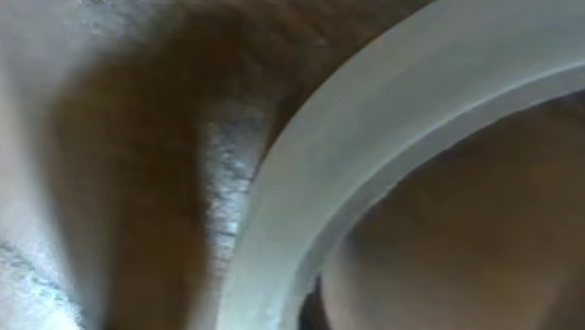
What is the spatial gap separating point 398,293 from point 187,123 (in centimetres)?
3.6

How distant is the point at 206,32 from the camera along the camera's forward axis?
64 mm

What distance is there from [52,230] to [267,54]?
36 millimetres

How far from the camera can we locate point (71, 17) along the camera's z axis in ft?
0.210

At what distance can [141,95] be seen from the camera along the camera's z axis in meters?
0.068

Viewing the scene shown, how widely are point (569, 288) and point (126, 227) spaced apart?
59 millimetres

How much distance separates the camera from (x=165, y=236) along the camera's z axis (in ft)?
0.251

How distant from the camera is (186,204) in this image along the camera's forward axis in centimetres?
7.4

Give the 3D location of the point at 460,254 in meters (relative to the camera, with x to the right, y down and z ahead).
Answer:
(0.022, 0.012, 0.077)

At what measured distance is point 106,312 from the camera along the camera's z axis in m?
0.083

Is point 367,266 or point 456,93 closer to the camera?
point 456,93

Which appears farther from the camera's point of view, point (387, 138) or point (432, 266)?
point (432, 266)

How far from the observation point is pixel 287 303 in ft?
0.212

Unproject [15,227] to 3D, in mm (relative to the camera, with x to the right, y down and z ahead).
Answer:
(-35, 8, 76)

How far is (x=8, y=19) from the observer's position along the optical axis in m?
0.064

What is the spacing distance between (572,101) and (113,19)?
0.164 ft

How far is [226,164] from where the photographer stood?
0.071 metres

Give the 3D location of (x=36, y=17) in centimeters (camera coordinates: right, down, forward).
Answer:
(-2.7, -1.5, 6.4)

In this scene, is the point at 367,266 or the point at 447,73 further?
the point at 367,266
